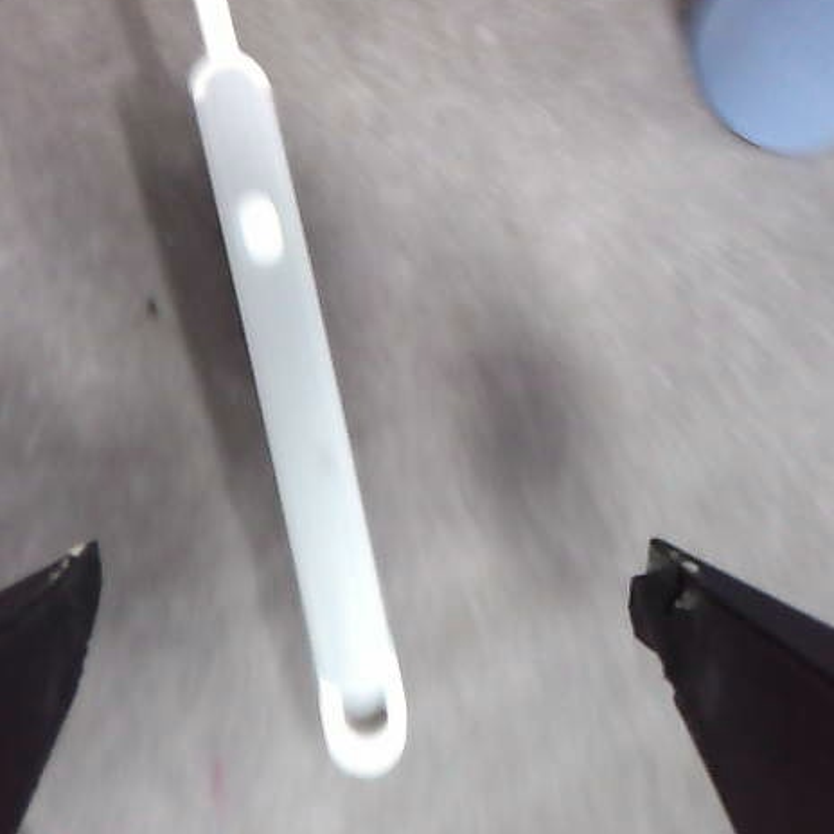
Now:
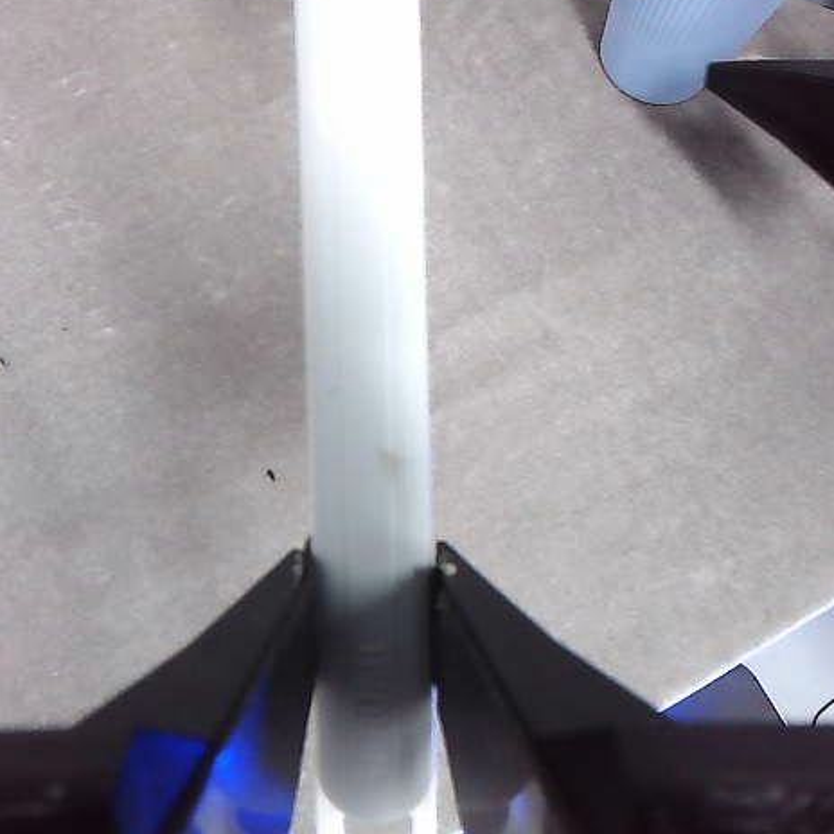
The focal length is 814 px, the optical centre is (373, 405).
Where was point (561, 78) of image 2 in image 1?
[624, 85]
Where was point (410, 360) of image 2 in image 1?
moved
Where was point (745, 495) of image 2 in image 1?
out of view
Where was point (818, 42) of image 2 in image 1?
out of view
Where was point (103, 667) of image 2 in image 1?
out of view
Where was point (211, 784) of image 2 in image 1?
on the gripper
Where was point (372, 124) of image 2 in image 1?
moved
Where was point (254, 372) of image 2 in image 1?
hidden
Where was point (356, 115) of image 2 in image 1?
moved
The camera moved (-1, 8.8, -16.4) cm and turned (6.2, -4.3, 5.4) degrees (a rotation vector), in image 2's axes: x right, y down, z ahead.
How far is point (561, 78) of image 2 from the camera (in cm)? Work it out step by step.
Match in image 1: (624, 85)
Lens distortion: small
Corrected for the turn = (624, 85) rotated by (-6.2, 4.3, -5.4) degrees = (655, 152)
Parallax in x = 655 - 561 = 94 px
Pixels from centre = 655 - 373 = 282 px
Depth = (focal length · move right - pixels from centre · move ahead) / parallax = (814 · (-1) - 282 · (-16.4)) / 94 = (-814 - (-4624.8)) / 94 = 3810.8 / 94 = 40.5 cm
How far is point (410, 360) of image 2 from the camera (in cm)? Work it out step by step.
Match in image 1: it moved, so can't triangulate
Depth ≈ 11.4 cm
